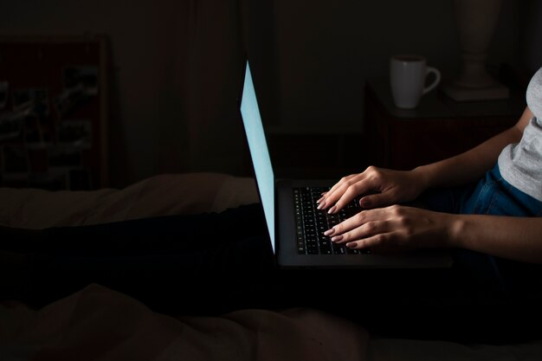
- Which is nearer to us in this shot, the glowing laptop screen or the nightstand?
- The glowing laptop screen
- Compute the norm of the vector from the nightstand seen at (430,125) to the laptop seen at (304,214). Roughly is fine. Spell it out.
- Two feet
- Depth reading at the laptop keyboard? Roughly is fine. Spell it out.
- Five feet
